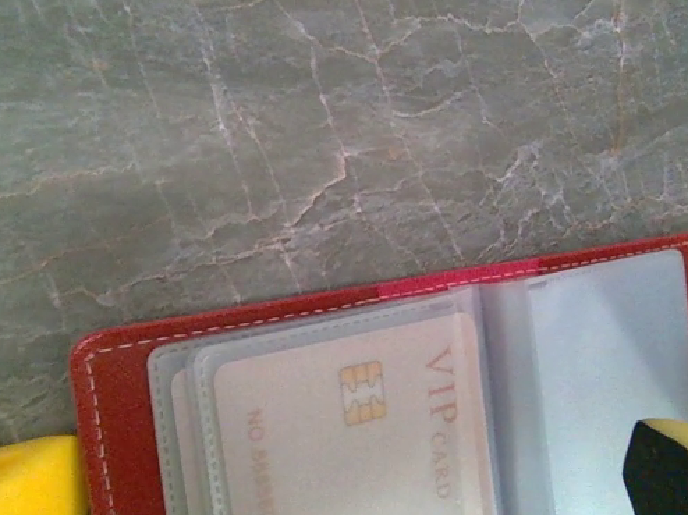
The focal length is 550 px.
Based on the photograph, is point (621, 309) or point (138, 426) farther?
point (621, 309)

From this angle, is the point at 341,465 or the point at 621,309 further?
the point at 621,309

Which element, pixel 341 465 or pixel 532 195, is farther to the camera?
pixel 532 195

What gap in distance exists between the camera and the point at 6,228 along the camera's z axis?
0.09m

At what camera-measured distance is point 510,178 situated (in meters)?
0.13

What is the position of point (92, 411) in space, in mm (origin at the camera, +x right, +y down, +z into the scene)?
(-43, 26, 94)

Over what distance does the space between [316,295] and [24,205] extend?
5.5cm

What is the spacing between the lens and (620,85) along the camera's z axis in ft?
0.47

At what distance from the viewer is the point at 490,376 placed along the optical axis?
12.3 centimetres

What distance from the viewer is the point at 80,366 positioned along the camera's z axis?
3.71 inches

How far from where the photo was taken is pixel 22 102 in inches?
3.66

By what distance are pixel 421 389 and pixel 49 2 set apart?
0.327ft

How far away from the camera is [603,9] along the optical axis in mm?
139

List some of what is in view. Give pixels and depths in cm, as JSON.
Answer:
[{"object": "open holder", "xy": [117, 440], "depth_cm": 9.6}]

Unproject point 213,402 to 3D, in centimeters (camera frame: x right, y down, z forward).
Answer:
(-2.3, 2.6, 9.8)

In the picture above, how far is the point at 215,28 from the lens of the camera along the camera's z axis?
10.4cm

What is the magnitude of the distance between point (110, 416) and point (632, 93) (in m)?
0.15

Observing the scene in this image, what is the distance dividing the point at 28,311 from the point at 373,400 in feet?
0.21
